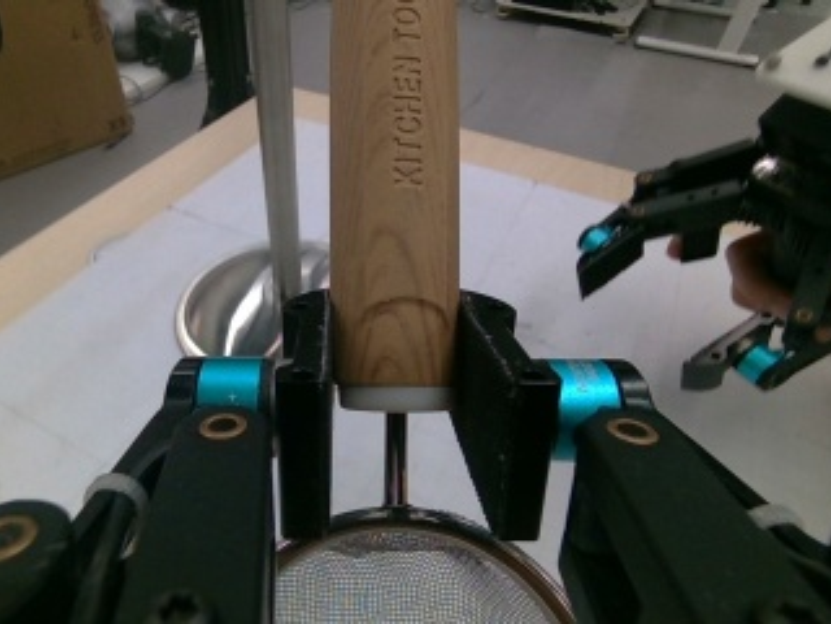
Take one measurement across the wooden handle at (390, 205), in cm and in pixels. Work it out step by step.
Real size ≈ 1.9 cm
Edge pixels: (333, 205), (458, 205)
Size in pixels = 458 − 333 = 125 px
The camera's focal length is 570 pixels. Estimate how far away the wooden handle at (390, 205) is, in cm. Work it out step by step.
Distance = focal length × real size / size in pixels = 570 × 1.9 / 125 = 8.7 cm
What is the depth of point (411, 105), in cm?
8.3
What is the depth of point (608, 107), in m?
2.154
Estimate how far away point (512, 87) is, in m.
2.273
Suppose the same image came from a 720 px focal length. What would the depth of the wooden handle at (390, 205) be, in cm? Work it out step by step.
Distance = focal length × real size / size in pixels = 720 × 1.9 / 125 = 10.9 cm
